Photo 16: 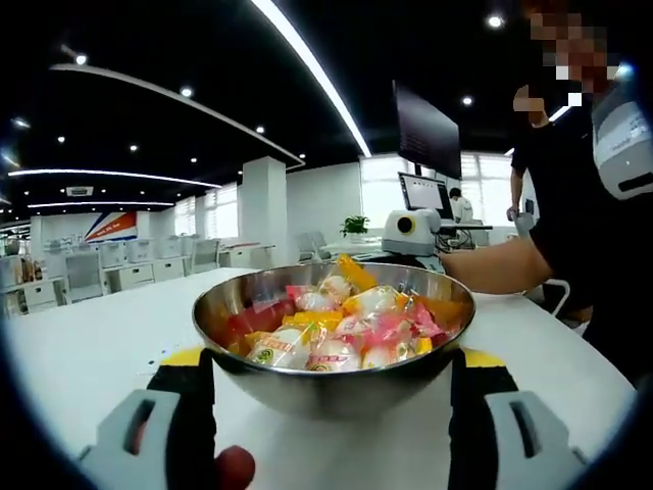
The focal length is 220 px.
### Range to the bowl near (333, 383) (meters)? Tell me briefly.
Depth: 0.06m.

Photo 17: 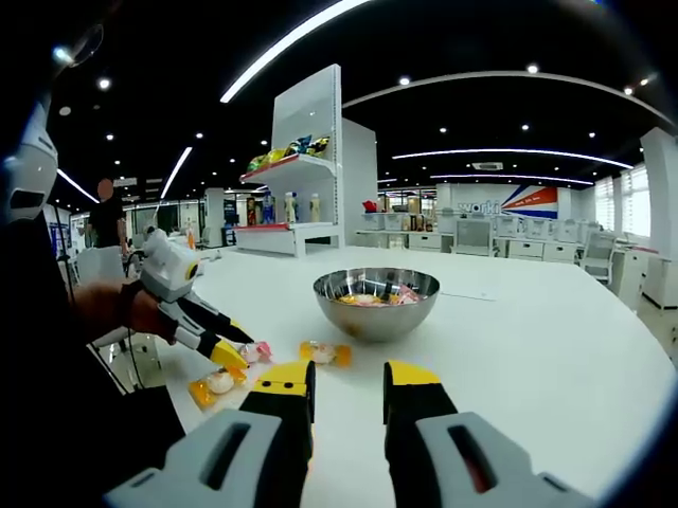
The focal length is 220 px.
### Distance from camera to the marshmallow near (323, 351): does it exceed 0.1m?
yes

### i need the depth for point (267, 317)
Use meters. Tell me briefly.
Around 0.42m.

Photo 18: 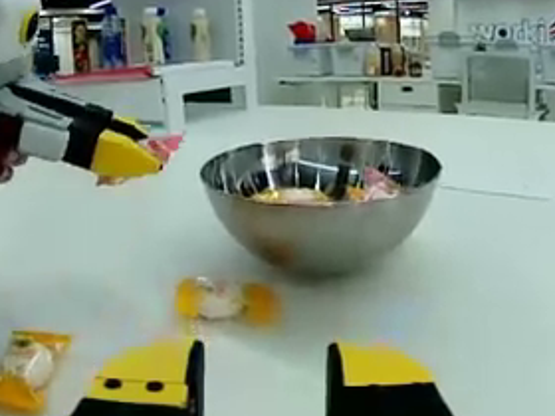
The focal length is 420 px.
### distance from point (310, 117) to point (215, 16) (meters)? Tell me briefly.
That's roughly 0.49m.

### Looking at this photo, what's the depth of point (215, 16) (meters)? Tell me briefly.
It's 1.25m away.

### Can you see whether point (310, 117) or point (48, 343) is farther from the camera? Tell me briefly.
Point (310, 117) is more distant.

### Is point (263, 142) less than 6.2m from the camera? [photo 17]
yes

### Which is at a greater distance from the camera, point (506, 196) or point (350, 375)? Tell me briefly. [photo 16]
Point (506, 196) is the farther one.

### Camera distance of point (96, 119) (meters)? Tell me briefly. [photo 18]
I'd say 0.30m.

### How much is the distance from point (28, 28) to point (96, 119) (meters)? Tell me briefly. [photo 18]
About 0.09m apart.

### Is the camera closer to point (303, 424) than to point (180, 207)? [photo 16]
yes

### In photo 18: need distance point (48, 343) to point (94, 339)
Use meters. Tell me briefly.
I get 0.04m.

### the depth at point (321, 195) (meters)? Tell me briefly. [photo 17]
I'd say 1.36m.

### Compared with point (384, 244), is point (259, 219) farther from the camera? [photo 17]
no

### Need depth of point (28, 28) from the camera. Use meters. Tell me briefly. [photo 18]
I'd say 0.23m.

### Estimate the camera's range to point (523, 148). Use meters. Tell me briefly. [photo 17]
It's 3.33m away.

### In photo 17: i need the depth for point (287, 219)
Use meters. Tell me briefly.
I'd estimate 1.19m.

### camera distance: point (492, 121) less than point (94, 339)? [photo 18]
no

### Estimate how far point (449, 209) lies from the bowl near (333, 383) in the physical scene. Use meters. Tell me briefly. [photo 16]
Roughly 1.16m in a straight line.

